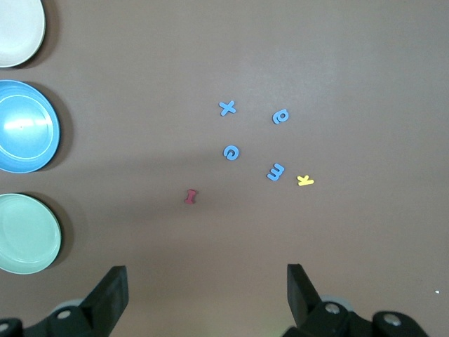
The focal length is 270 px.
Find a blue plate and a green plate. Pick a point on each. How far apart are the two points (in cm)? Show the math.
Blue plate: at (29, 119), depth ≈ 58.7 cm
Green plate: at (30, 231), depth ≈ 62.8 cm
Offset in the image plane ≈ 25.6 cm
Depth offset = 62.8 - 58.7 = 4.1 cm
Total distance = sqrt(offset in the image plane^2 + depth offset^2) = sqrt(25.6^2 + 4.1^2) = 25.9 cm
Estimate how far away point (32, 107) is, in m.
0.58
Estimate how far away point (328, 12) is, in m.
0.53
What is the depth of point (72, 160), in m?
0.61
